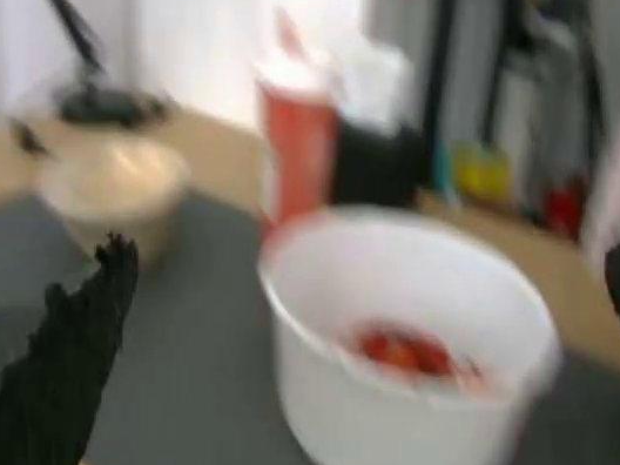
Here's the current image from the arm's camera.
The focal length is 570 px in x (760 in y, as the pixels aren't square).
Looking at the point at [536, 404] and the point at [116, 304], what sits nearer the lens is the point at [116, 304].
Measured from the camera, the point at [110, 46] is 1.214 m away.
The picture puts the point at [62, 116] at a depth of 1.017 m.
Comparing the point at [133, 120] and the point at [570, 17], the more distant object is the point at [570, 17].
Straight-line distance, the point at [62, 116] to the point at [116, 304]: 1.001 m.
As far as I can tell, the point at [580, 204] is 2.537 m from the camera.
